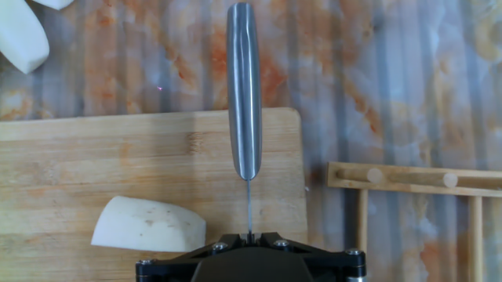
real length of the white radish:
8.2 centimetres
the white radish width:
4.1 centimetres
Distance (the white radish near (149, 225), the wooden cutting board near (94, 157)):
8.7 centimetres
